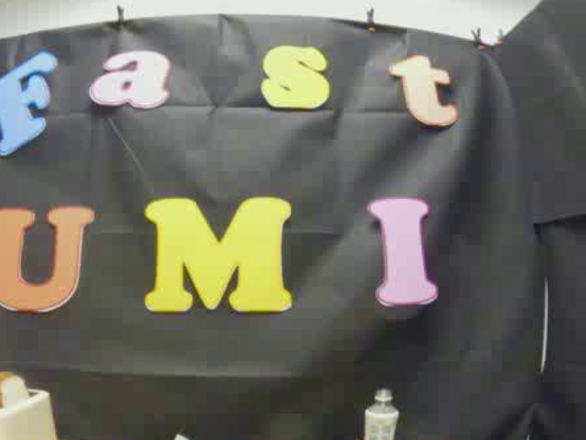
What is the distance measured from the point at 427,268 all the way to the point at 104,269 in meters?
0.803

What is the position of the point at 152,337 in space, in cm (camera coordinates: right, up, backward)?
(-32.6, -30.9, -91.2)

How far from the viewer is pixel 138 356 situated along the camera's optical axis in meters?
0.893

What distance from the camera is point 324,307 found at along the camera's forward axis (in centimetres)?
99.1

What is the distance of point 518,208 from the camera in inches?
42.96

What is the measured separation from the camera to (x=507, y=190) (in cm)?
110.5

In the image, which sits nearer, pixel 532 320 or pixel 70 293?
pixel 70 293

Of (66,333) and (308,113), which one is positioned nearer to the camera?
(66,333)

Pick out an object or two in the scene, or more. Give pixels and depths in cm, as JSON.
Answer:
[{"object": "white toaster", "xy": [4, 432], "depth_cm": 49.7}, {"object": "small bottle", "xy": [381, 420], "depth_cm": 65.1}]

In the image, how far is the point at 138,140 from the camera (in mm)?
1040

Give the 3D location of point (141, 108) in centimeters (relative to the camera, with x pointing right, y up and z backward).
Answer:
(-39.4, 36.0, -106.6)

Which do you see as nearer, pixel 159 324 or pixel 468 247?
pixel 159 324

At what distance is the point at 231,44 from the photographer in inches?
45.92

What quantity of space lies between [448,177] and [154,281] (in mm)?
821

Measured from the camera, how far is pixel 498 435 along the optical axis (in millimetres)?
929

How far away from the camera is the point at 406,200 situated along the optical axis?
42.99 inches

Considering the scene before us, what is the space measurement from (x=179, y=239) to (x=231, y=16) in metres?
0.837

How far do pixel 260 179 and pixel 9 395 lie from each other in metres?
0.800
